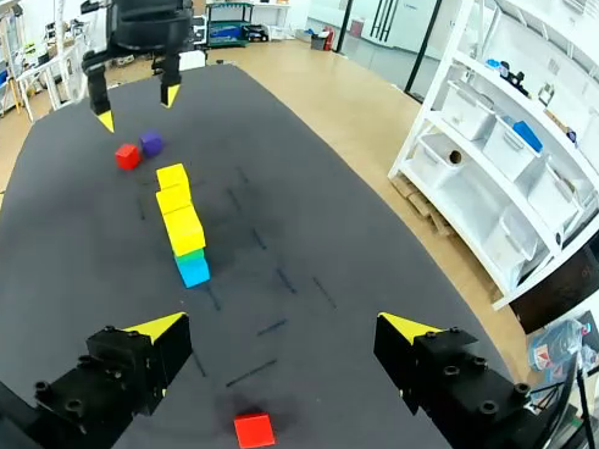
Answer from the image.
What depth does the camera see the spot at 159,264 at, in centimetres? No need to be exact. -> The camera is 27 cm from the spot at 159,264.
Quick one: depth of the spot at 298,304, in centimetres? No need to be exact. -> Maybe 28 cm.
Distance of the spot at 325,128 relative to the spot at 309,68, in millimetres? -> Somewhere around 1342 mm.
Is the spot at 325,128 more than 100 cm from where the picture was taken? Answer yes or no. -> Yes
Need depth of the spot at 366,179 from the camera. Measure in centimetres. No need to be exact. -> It's 160 cm away.
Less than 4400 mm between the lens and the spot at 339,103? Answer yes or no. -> Yes
